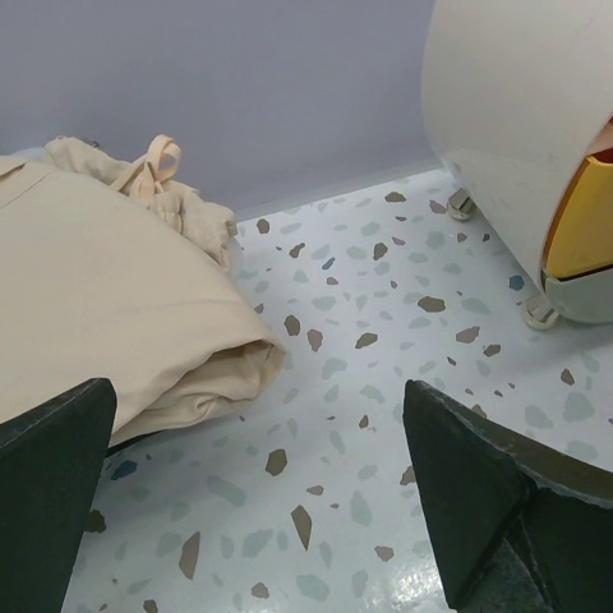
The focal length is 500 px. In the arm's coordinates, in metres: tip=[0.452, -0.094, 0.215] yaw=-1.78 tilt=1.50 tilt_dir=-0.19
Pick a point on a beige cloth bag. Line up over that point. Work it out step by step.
Beige cloth bag: pixel (23, 281)
Going straight down, the gripper lands at: (323, 546)
Error right in the picture ≈ -0.148 m
Error up in the picture ≈ 0.111 m
Picture right, in the arm's axes = (cos(yaw), sin(yaw)) = (cos(-1.78), sin(-1.78)) = (-0.208, -0.978)
Picture up, in the arm's axes = (-sin(yaw), cos(yaw)) = (0.978, -0.208)
Move = error right × picture right + error up × picture up = -0.148 × (-0.208, -0.978) + 0.111 × (0.978, -0.208) = (0.139, 0.122) m
Target = tip + move = (0.452, -0.094) + (0.139, 0.122) = (0.591, 0.028) m
Length of the move = √(0.139² + 0.122²) = 0.185 m
Lined up before moving (within 0.02 m)? 0.185 ≥ 0.02, so no
